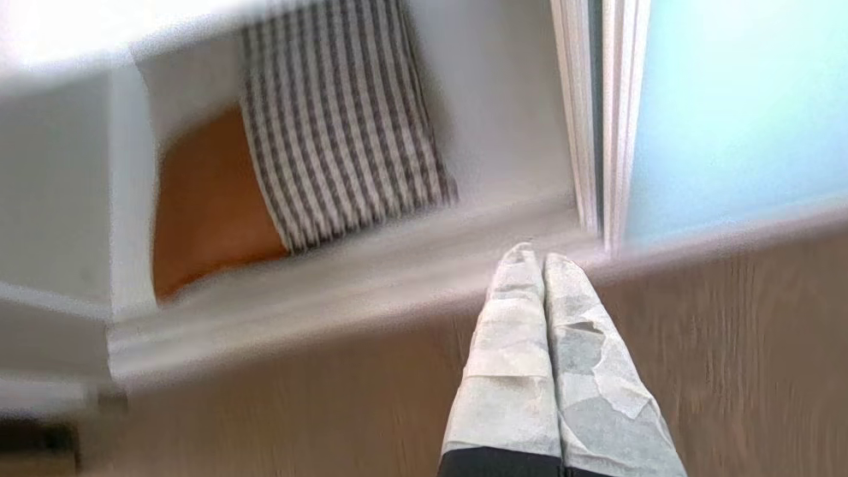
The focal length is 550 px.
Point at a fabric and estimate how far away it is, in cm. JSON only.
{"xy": [349, 167], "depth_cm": 67.3}
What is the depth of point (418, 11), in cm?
83.0
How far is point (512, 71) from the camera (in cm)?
78.6
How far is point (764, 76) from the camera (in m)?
0.39
